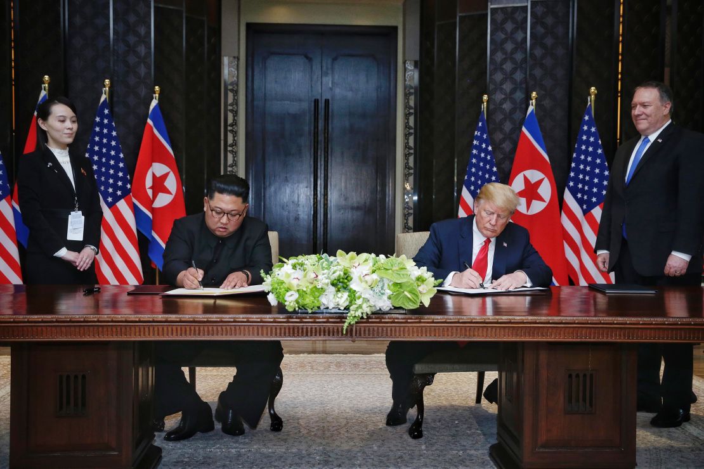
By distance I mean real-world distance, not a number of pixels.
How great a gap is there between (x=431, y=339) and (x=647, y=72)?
3813 millimetres

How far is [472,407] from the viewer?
3.06m

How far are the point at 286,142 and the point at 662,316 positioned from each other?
4868 mm

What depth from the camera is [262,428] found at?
2.71 metres

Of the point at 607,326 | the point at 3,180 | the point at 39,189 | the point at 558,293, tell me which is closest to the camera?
the point at 607,326

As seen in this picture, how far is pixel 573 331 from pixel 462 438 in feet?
3.36

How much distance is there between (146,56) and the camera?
472 cm

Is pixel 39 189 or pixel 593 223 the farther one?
pixel 593 223

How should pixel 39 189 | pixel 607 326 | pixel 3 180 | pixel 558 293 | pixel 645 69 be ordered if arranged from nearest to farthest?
1. pixel 607 326
2. pixel 558 293
3. pixel 39 189
4. pixel 3 180
5. pixel 645 69

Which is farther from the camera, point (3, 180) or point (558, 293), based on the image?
point (3, 180)

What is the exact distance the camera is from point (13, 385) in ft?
6.42

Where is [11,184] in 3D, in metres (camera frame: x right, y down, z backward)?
(-2.45, -0.36, -4.48)

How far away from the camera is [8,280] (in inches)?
154

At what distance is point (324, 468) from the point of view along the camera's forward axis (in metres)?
2.27

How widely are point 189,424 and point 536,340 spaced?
1510mm

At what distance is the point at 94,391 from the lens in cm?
199

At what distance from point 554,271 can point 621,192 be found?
144 centimetres

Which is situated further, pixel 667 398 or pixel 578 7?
pixel 578 7

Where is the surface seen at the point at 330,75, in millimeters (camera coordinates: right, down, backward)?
(-214, -1602, -6262)

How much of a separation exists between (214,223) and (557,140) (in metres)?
3.17

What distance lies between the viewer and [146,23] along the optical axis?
473cm

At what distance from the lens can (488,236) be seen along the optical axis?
9.16ft

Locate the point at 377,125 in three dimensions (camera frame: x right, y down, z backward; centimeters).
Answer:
(26, -111, -632)
